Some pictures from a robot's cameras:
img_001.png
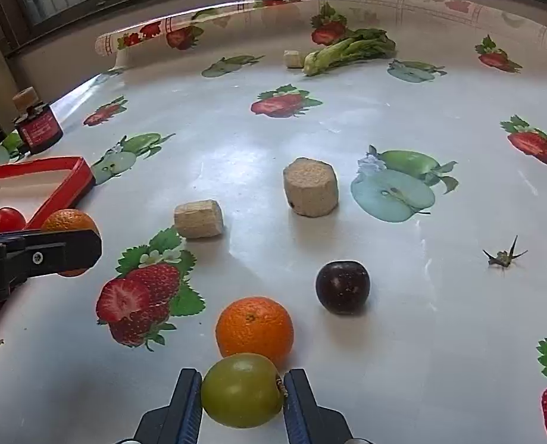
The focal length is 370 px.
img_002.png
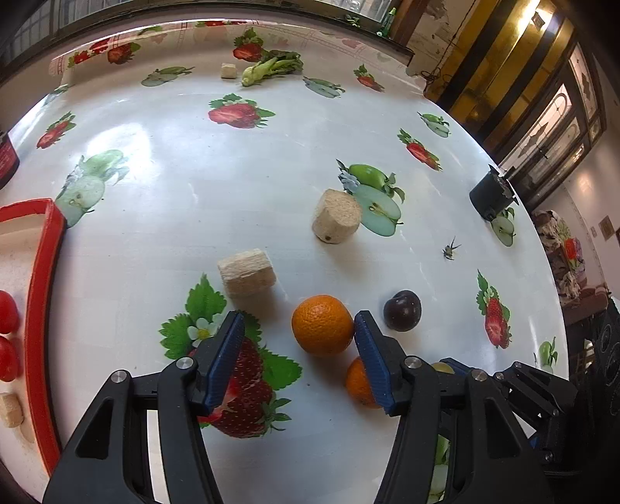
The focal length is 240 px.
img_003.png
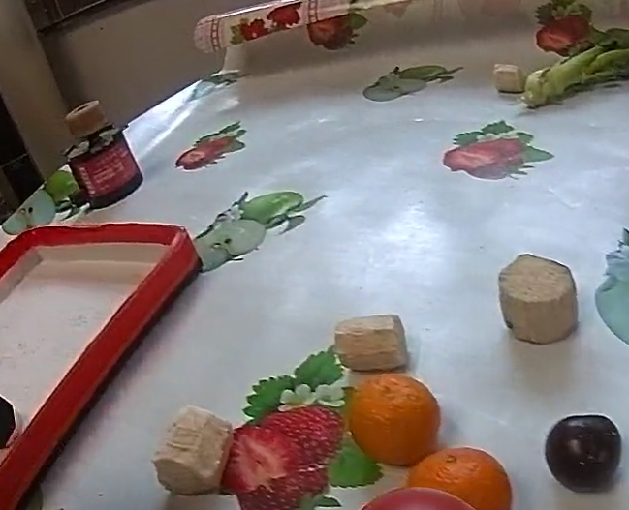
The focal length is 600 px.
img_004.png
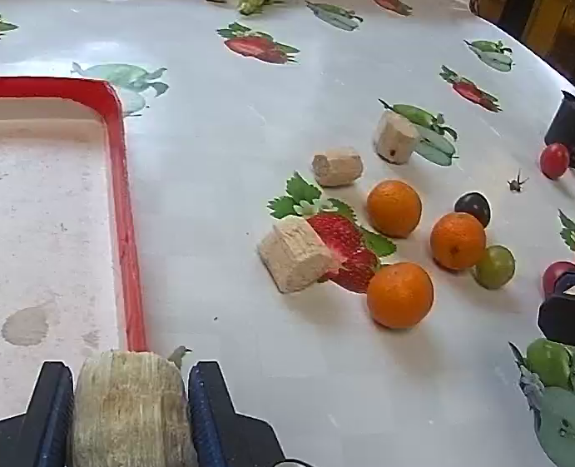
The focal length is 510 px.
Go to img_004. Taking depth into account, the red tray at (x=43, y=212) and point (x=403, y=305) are 19 centimetres apart.
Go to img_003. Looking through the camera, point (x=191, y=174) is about 51 centimetres away.
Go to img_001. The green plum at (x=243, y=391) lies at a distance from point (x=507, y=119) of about 38 centimetres.
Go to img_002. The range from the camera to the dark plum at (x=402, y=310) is 14 centimetres.
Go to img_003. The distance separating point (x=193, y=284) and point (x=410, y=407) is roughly 20 centimetres.
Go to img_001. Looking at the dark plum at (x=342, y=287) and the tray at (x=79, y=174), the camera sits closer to the dark plum.
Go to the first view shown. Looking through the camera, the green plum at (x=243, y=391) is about 10 centimetres away.
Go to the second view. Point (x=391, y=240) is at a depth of 19 centimetres.
